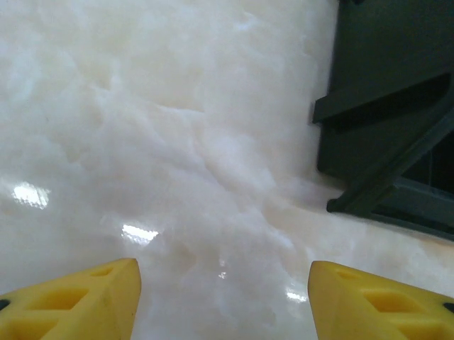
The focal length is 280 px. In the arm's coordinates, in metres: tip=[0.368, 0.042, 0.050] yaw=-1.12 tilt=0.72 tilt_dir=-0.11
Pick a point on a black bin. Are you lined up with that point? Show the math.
Black bin: at (386, 92)
Spot straight below the gripper: (190, 257)
Gap right in the image ≈ 0.066 m
Gap up in the image ≈ 0.069 m
Image right, in the arm's axes = (cos(yaw), sin(yaw)) = (cos(-1.12), sin(-1.12)) = (0.436, -0.900)
Image up, in the arm's axes = (-sin(yaw), cos(yaw)) = (0.900, 0.436)
Move = gap right · image right + gap up · image up = 0.066 · (0.436, -0.900) + 0.069 · (0.900, 0.436) = (0.091, -0.029) m
Goal = tip + move = (0.368, 0.042) + (0.091, -0.029) = (0.459, 0.013) m
Length of the move = √(0.091² + (-0.029)²) = 0.096 m
Lined up (within 0.02 m)? 0.096 ≥ 0.02, so no
